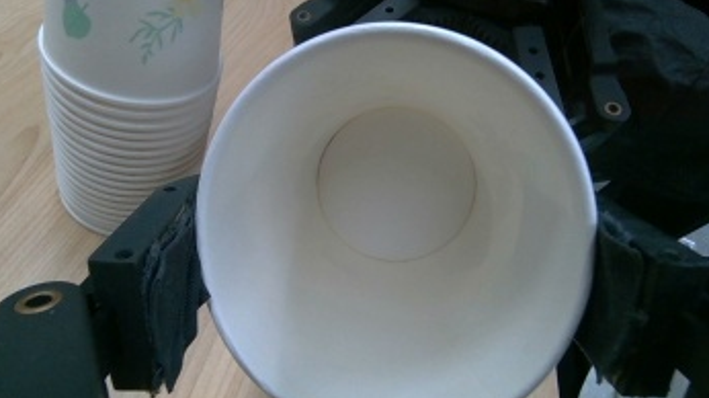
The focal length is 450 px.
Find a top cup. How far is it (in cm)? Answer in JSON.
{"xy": [134, 3], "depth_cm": 14.4}
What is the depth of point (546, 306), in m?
0.084
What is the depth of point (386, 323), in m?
0.108
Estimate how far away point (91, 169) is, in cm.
19.7
